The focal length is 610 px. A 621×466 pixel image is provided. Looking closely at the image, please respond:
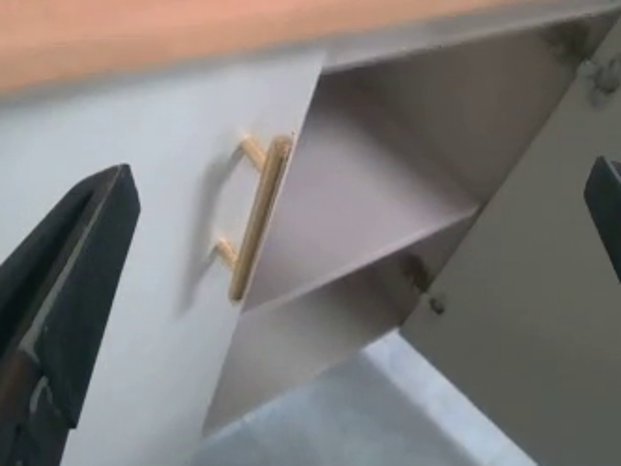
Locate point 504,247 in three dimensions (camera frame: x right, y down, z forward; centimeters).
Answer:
(25.0, 1.9, 78.4)

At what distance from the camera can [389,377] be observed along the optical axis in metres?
1.050

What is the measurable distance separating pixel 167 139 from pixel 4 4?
0.111 meters

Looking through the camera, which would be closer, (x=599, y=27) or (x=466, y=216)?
(x=599, y=27)

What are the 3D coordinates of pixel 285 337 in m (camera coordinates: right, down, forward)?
(-0.036, 0.150, 0.890)

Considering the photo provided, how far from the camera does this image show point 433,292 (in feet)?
2.960

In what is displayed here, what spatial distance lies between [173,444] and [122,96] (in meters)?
0.550

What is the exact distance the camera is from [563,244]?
2.364 feet

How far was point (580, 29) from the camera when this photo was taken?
2.013ft

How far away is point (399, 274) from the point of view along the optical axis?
949 millimetres

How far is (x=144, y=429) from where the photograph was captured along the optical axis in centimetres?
63.4

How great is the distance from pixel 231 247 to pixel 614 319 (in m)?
0.506

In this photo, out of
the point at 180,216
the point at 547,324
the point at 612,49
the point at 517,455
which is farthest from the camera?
the point at 517,455

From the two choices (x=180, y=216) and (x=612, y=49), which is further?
(x=612, y=49)

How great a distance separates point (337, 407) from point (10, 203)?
777 mm

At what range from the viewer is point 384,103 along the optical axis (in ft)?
2.787

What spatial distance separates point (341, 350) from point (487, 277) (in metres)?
0.242

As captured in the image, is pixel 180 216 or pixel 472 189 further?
pixel 472 189

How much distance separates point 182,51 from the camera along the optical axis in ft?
0.851

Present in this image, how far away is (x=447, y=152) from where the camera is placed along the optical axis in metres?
0.807

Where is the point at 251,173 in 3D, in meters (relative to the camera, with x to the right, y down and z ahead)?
(-0.037, -0.038, 0.385)

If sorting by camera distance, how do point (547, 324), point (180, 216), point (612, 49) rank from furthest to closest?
point (547, 324) → point (612, 49) → point (180, 216)

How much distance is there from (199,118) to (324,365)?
0.634 meters
